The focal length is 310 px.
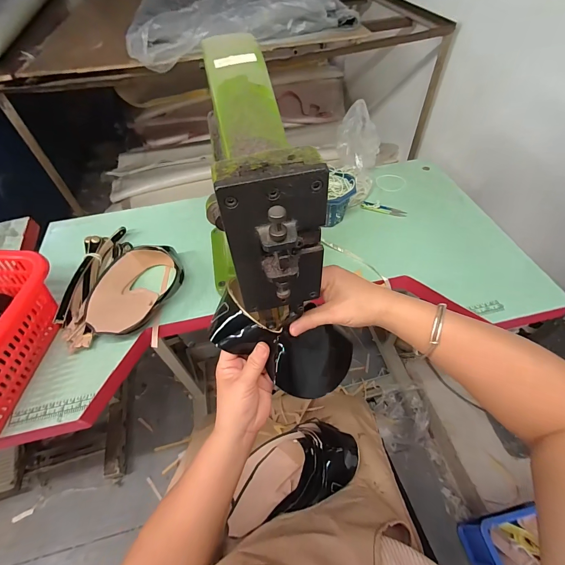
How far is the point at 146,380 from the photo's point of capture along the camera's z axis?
1202 mm

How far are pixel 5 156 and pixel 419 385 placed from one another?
181.2 cm

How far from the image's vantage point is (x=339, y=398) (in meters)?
0.681

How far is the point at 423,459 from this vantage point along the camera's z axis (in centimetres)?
101.3

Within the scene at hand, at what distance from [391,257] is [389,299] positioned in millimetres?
364

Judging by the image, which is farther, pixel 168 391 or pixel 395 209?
pixel 168 391

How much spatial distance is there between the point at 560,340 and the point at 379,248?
1.470 ft

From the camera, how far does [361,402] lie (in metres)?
0.678

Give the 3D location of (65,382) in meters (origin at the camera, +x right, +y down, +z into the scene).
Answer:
(-0.348, 0.161, 0.496)

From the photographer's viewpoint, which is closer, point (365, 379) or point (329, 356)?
point (329, 356)

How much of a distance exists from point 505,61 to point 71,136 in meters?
2.039

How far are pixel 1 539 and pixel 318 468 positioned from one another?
105.7 cm

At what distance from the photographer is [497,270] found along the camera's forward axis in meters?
0.573

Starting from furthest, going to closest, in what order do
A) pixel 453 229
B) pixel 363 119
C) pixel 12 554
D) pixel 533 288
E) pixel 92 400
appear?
pixel 12 554 > pixel 363 119 > pixel 453 229 > pixel 533 288 > pixel 92 400

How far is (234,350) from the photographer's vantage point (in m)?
0.379

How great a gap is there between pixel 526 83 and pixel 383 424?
109.4 cm

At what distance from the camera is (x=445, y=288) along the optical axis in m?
0.584

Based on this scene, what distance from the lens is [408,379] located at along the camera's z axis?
1114mm

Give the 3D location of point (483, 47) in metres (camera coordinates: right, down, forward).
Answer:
(0.621, -0.727, 0.957)

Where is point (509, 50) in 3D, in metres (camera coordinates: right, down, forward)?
(0.649, -0.663, 0.885)

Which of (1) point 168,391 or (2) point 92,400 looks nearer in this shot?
(2) point 92,400

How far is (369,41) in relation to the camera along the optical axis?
1122 millimetres

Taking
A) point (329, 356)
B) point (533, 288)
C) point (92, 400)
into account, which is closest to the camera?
point (329, 356)
